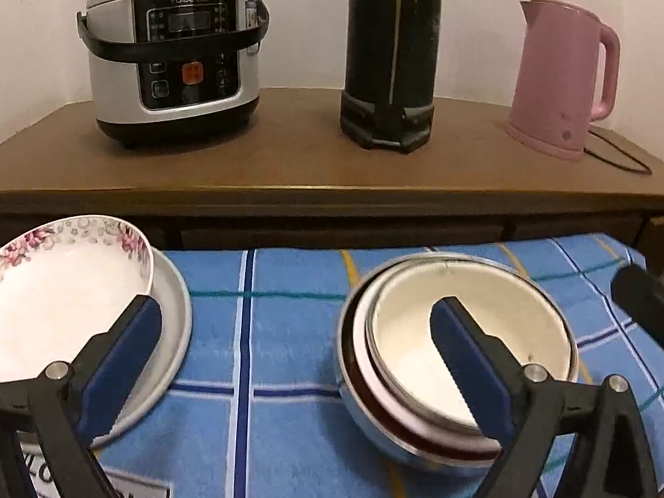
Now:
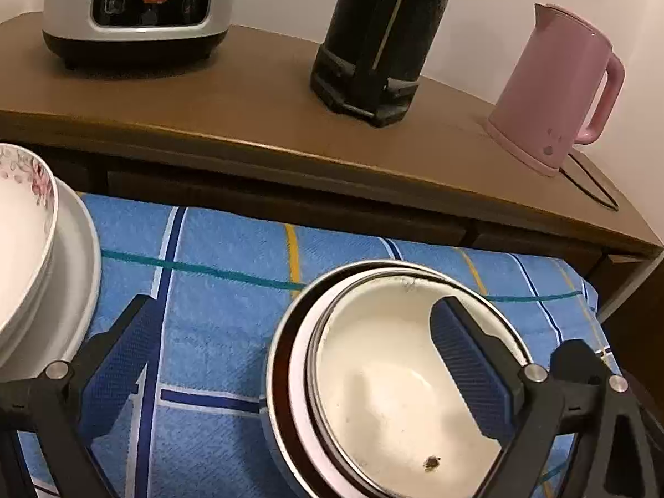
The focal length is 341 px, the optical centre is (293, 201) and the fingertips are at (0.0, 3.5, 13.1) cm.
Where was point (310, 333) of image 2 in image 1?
[365, 318]
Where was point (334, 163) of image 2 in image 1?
[372, 190]
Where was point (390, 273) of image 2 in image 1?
[423, 261]
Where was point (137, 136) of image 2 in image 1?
[201, 197]
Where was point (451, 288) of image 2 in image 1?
[486, 267]
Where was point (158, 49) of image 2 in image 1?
[205, 121]
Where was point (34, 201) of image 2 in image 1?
[126, 257]
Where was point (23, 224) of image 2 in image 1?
[118, 277]
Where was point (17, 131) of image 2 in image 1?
[90, 206]
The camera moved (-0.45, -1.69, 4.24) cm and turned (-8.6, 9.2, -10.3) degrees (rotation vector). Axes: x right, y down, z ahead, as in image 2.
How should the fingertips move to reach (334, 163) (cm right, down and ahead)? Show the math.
Match in image 1: (372, 190)
Lens distortion: small
Without the rotation = (372, 190) rotated by (8.6, -9.2, 10.3) degrees = (322, 149)
Parallax in y = 149 - 163 = -14 px
Pixels from centre = 149 - 201 = -52 px
Depth = (focal length · move down - pixels from centre · move ahead) / parallax = (341 · (-1.69) - (-52) · 4.24) / (-14) = (-576.29 - (-220.48)) / (-14) = -355.81 / (-14) = 25.4 cm
Right of the camera = (x - centre x) · depth / focal length = (334 - 293) · 25.4 / 341 = 3.1 cm
Down from the camera = (y - centre y) · depth / focal length = (163 - 201) · 25.4 / 341 = -2.8 cm
From the fingertips = (right, down, depth) - fingertips = (3.1, -2.8, 25.4) - (0.0, 3.5, 13.1) = (3.1, -6.3, 12.3) cm
Would the fingertips close on that exact spot? no
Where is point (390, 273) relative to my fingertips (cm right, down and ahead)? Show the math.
Match in image 1: (423, 261)
Lens distortion: small
Without the rotation = (423, 261) rotated by (8.6, -9.2, 10.3) degrees = (354, 224)
Parallax in y = 224 - 273 = -49 px
Pixels from centre = 224 - 201 = 23 px
Depth = (focal length · move down - pixels from centre · move ahead) / parallax = (341 · (-1.69) - 23 · 4.24) / (-49) = (-576.29 - 97.52) / (-49) = -673.81 / (-49) = 13.8 cm
Right of the camera ≈ 4.1 cm
Down from the camera ≈ 3.0 cm
From the fingertips = (right, down, depth) - fingertips = (4.1, 3.0, 13.8) - (0.0, 3.5, 13.1) = (4.1, -0.5, 0.7) cm
Would the fingertips close on that exact spot? maybe
